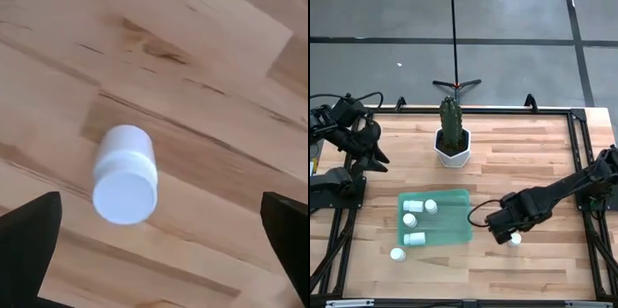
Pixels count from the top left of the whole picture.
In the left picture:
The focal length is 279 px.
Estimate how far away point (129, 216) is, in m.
0.156
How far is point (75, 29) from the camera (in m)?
0.181
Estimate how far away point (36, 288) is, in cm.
8.7
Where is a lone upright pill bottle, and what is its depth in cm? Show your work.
Location: (123, 175)
Edge pixels: (93, 174), (157, 174)
Apparent span = 157 - 93 = 64 px
Real span ≈ 3.7 cm
Depth = focal length · real span / apparent span = 279 · 3.7 / 64 = 16.1 cm
